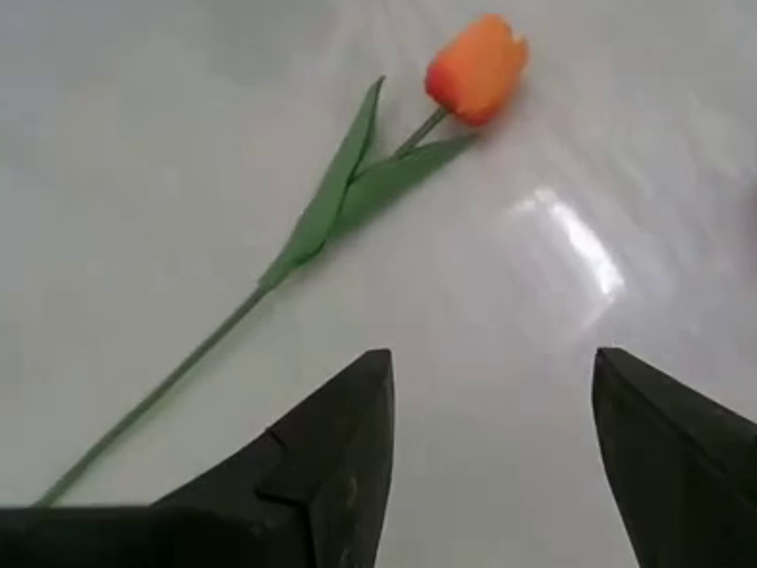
gripper advance to level with the leaf at (317, 219)	0.17 m
fingertips to the orange tulip along approach axis	0.18 m
the leaf at (317, 219) horizontal offset from tool tip	0.06 m to the left
